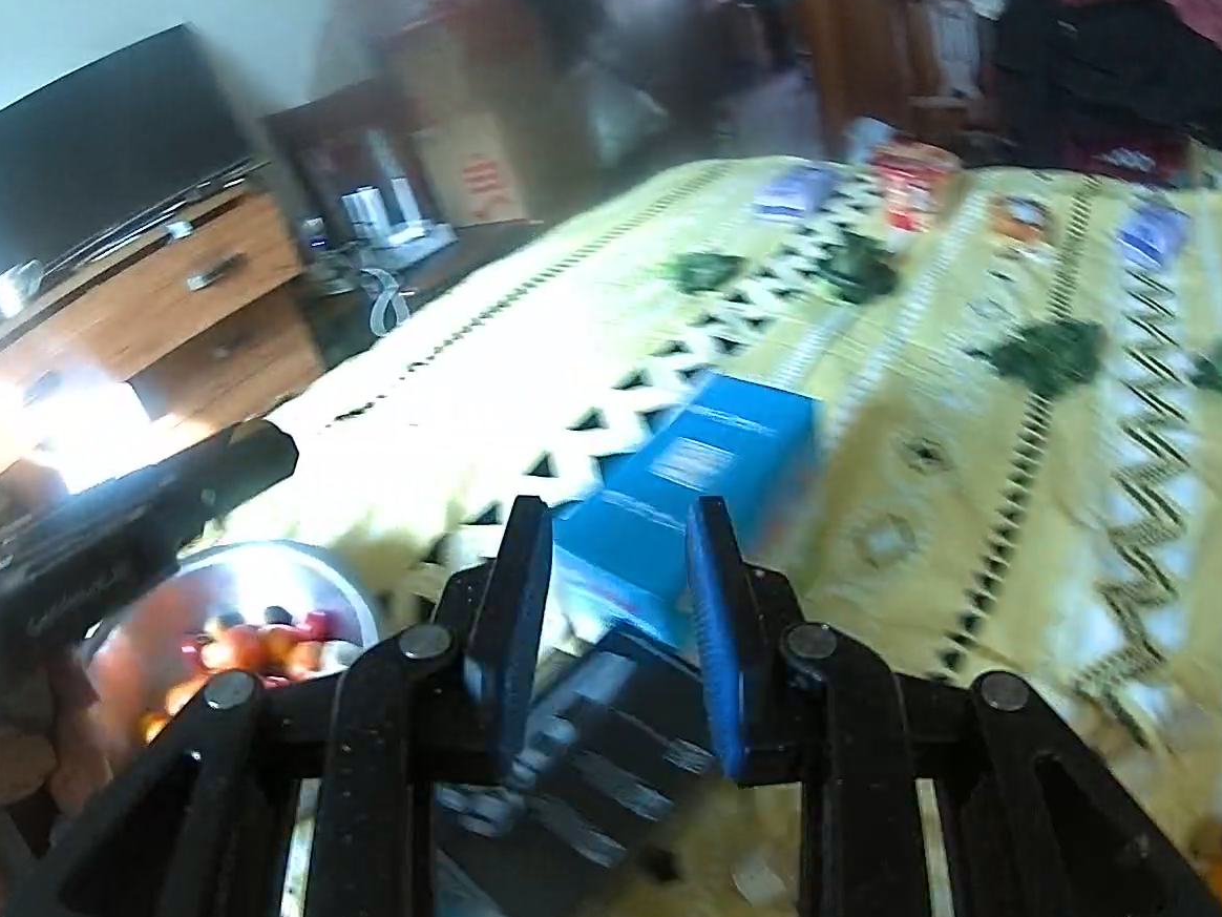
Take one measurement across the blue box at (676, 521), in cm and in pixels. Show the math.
Physical size ≈ 19.8 cm
Endpoints: (580, 635), (787, 392)
Size in pixels = √((787 − 580)² + (635 − 392)²) = 319 px
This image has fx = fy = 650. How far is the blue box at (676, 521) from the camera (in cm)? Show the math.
Depth = focal length × physical size ÷ size in pixels = 650 × 19.8 ÷ 319 = 40.3 cm
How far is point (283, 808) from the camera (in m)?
0.061
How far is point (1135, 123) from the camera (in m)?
0.934
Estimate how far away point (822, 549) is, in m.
0.461
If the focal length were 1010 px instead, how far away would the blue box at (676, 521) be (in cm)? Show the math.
Depth = focal length × physical size ÷ size in pixels = 1010 × 19.8 ÷ 319 = 62.7 cm
